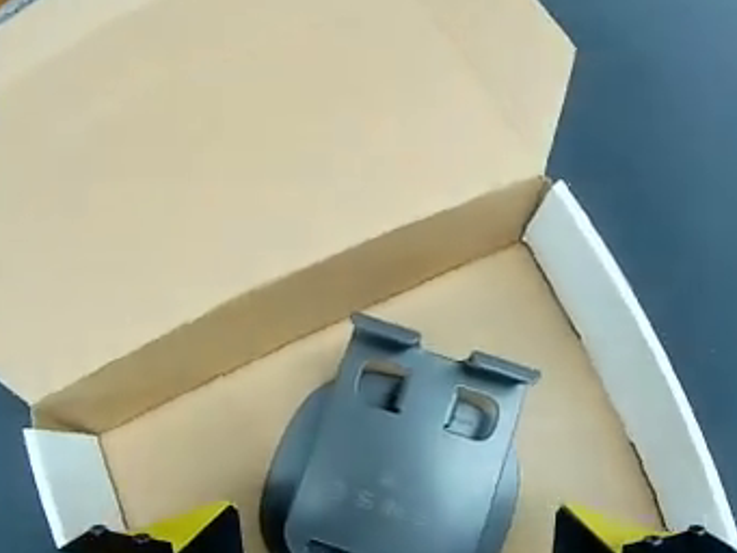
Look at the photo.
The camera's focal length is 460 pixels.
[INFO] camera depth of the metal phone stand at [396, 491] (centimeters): 12.0
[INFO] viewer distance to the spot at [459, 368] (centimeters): 13.3
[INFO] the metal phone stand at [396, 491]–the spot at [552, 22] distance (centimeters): 17.1
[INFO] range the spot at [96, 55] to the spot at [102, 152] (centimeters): 5.1
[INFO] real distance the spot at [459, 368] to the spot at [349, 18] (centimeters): 12.4
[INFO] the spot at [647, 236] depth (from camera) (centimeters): 17.2
